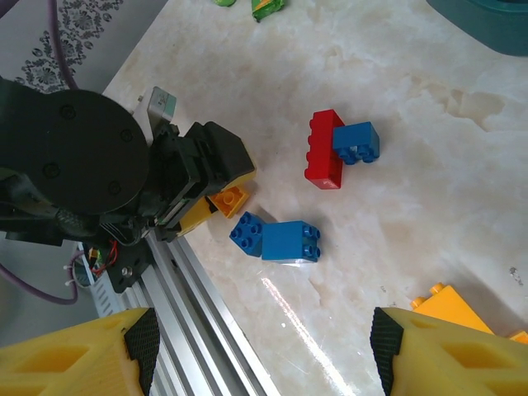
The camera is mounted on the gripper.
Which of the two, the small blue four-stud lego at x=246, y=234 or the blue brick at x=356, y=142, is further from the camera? The small blue four-stud lego is further.
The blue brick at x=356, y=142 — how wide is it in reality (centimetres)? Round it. About 4 centimetres, judging by the image.
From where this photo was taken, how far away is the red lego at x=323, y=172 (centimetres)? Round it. 27 centimetres.
